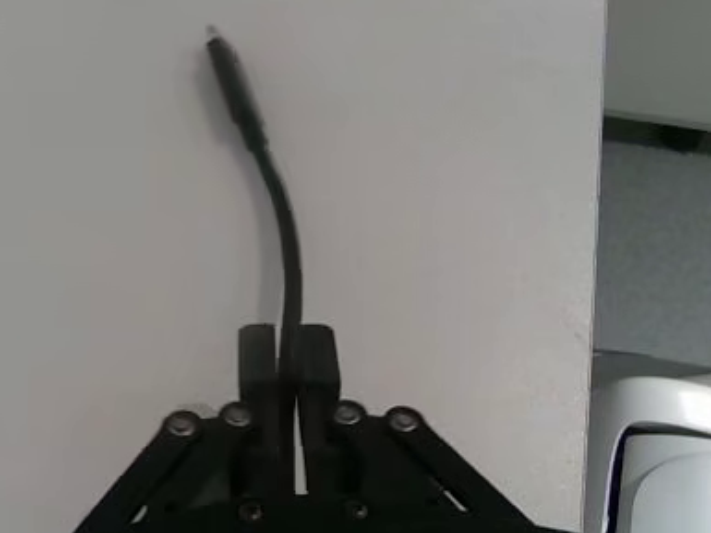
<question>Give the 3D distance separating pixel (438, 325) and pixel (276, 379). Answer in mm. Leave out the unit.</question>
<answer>72</answer>
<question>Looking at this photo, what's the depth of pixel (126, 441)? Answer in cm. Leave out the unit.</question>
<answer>20.6</answer>
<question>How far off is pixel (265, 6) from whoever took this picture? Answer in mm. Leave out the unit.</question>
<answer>256</answer>
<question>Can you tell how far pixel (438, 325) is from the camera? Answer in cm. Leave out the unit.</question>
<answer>22.3</answer>
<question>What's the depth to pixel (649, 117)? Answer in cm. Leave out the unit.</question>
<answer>114.0</answer>
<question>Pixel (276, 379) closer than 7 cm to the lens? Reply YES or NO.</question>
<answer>NO</answer>
